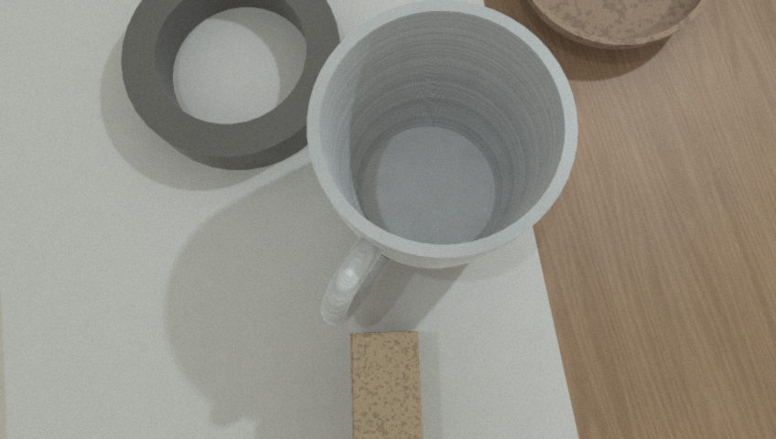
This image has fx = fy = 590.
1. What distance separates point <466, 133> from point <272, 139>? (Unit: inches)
approximately 3.8 in
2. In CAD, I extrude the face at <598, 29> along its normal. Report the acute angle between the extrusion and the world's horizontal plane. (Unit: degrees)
approximately 90°
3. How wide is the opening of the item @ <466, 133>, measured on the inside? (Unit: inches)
approximately 3.3 in
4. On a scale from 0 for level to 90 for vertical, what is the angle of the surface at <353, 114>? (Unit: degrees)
approximately 86°
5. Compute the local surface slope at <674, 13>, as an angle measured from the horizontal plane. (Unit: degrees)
approximately 52°
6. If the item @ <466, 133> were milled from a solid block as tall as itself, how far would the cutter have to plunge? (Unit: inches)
approximately 3.9 in
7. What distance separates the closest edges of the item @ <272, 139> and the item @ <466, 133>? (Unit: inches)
approximately 0.9 in
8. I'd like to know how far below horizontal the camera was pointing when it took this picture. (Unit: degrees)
approximately 79°
